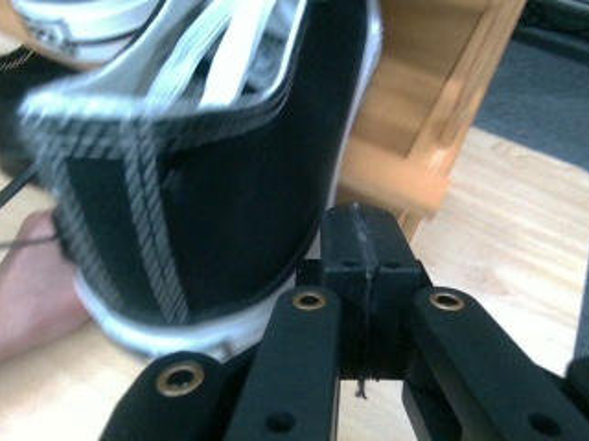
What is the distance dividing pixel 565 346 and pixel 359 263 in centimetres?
33.3

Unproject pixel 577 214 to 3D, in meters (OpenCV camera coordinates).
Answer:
(0.289, -0.007, 0.392)

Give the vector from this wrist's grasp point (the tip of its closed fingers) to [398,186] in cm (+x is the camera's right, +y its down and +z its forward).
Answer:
(3.0, -2.1, 5.6)

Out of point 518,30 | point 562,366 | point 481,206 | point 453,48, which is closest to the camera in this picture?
point 453,48

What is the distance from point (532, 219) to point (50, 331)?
42.8cm

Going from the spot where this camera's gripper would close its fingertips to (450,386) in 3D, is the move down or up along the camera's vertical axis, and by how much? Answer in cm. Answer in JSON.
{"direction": "down", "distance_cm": 1.8}

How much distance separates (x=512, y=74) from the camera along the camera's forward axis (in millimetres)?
1465

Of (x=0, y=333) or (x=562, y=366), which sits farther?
(x=562, y=366)

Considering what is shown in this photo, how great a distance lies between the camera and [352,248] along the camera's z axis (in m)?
0.089

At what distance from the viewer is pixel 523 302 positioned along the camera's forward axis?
13.43 inches

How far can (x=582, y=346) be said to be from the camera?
921 mm

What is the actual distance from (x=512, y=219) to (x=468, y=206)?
0.045m

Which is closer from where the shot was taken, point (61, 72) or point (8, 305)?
point (8, 305)

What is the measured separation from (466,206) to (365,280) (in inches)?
13.93

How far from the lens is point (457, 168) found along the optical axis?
42.2 cm

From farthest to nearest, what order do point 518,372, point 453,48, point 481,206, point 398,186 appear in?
point 481,206 > point 453,48 > point 398,186 > point 518,372

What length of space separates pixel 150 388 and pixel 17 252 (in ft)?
0.924

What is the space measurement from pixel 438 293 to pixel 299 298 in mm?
27

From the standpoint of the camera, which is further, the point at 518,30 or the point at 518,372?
the point at 518,30

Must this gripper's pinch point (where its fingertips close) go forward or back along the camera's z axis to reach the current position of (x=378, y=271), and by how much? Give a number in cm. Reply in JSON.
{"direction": "back", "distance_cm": 3.2}

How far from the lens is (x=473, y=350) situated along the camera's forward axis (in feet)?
0.194

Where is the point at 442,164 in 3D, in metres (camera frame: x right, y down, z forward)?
(0.066, -0.025, 0.176)

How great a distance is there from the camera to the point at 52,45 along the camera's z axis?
20.0 centimetres

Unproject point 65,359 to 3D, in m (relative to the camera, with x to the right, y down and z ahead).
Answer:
(-0.176, 0.107, 0.316)

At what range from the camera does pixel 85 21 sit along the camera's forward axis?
191 mm

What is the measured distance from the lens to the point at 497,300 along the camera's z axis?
34.2 centimetres

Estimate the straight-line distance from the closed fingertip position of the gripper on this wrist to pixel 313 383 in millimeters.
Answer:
61
